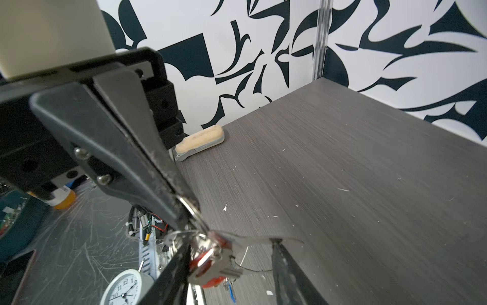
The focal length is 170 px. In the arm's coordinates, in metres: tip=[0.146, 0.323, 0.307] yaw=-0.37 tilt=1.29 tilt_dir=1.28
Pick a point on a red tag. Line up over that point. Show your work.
Red tag: at (205, 266)
Where the gripper would land: (230, 251)
Error right in the picture ≈ -0.009 m
Error up in the picture ≈ -0.009 m
Picture right, in the arm's axes = (cos(yaw), sin(yaw)) = (cos(-0.37), sin(-0.37)) = (0.932, -0.362)
Picture up, in the arm's axes = (-sin(yaw), cos(yaw)) = (0.362, 0.932)
Move = error right · picture right + error up · picture up = -0.009 · (0.932, -0.362) + (-0.009) · (0.362, 0.932) = (-0.012, -0.005) m
Goal = tip + move = (0.146, 0.323) + (-0.012, -0.005) = (0.134, 0.318) m
Length of the move = √((-0.012)² + (-0.005)²) = 0.013 m
Already lined up (within 0.02 m)? 0.013 < 0.02, so yes
